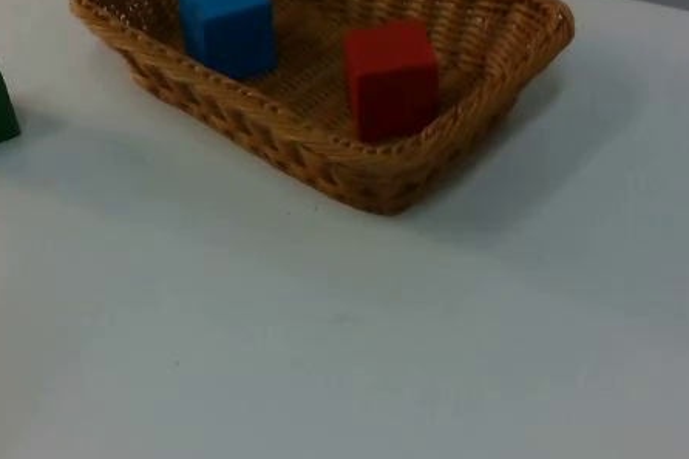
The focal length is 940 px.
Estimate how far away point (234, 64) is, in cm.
63.3
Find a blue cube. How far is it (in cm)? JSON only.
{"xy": [227, 16], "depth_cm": 60.5}
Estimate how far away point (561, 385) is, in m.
0.47
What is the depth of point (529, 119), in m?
0.61
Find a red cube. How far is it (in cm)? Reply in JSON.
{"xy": [393, 65], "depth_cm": 55.3}
